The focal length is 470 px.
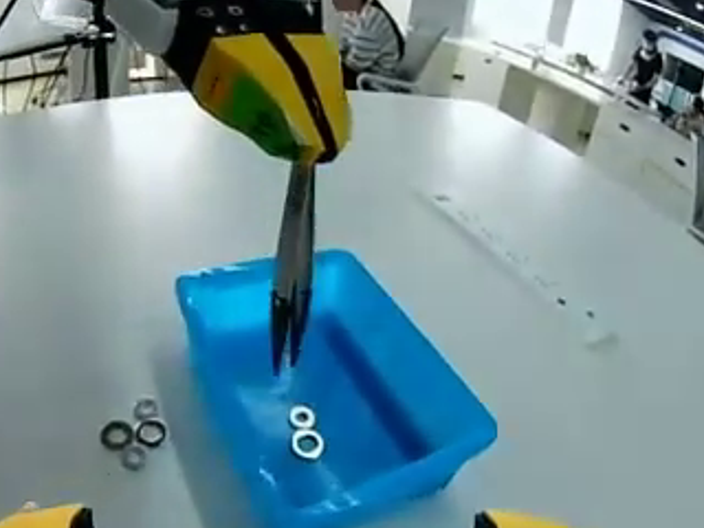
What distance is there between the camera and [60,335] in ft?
0.876

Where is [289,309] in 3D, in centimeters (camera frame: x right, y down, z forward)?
(-2.4, 1.8, 17.9)

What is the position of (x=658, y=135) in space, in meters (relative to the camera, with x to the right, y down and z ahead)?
(1.611, -0.694, 1.972)

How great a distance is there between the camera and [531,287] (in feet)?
1.430

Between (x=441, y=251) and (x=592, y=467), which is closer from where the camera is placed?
(x=592, y=467)

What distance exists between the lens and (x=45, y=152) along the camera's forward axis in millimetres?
498

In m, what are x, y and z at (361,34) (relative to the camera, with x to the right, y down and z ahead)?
(0.080, -1.158, 2.142)

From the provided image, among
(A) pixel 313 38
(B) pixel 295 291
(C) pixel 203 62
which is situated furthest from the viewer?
(B) pixel 295 291

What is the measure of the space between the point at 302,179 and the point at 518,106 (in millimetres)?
3307

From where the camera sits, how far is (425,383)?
25.8cm

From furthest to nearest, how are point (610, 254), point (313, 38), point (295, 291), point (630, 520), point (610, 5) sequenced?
point (610, 5), point (610, 254), point (630, 520), point (295, 291), point (313, 38)

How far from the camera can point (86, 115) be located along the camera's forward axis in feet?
2.052

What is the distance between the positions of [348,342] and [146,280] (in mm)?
162

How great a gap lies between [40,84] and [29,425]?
3760 mm

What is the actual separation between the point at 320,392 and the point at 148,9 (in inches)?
8.92

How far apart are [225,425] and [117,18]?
0.198 meters

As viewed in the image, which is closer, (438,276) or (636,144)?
(438,276)

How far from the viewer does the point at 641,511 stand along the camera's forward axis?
0.240m

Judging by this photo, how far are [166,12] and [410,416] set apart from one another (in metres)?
0.242

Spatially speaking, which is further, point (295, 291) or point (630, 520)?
point (630, 520)

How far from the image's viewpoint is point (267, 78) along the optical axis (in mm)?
132

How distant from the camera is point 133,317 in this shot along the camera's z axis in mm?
297

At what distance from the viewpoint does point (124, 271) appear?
335 mm
